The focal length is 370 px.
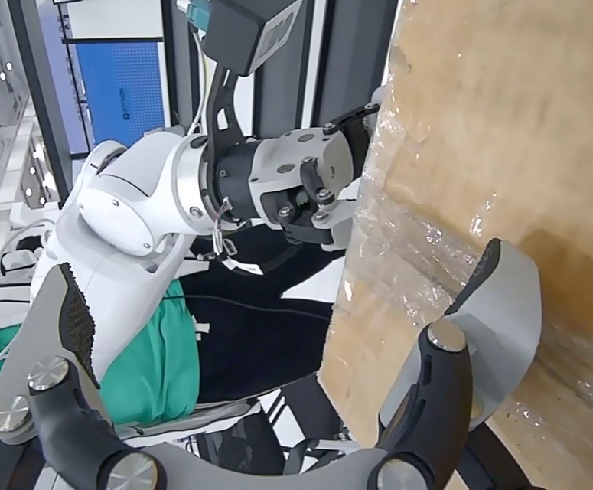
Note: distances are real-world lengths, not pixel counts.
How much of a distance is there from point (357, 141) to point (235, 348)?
557 mm

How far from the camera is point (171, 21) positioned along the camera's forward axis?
98.9 centimetres

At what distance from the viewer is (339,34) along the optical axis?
4.549ft

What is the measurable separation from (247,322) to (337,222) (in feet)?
1.813

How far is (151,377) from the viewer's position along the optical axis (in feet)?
2.151

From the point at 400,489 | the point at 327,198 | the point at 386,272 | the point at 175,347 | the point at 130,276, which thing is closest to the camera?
the point at 400,489

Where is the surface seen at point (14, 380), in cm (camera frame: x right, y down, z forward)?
(-6.6, 3.1, 8.1)

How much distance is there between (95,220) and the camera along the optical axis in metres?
0.294

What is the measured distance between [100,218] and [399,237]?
0.810 ft

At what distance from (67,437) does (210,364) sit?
26.38 inches

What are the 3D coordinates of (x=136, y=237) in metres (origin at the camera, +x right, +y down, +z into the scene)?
(-0.134, -0.004, 0.293)

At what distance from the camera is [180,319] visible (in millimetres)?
676

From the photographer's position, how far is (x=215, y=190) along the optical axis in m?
0.257

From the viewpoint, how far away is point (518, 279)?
3.32 inches

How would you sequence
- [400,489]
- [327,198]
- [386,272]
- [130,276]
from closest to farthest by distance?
[400,489]
[386,272]
[327,198]
[130,276]

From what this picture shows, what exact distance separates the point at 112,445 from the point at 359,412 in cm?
15.4

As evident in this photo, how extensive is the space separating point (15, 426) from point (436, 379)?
3.40 inches

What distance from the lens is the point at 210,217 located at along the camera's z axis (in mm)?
265

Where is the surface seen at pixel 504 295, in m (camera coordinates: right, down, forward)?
(0.044, 0.012, 0.081)

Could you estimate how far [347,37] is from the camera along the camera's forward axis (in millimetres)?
1345

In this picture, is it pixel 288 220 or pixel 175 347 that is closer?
pixel 288 220

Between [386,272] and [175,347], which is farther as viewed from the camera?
[175,347]

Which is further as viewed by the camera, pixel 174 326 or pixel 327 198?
pixel 174 326
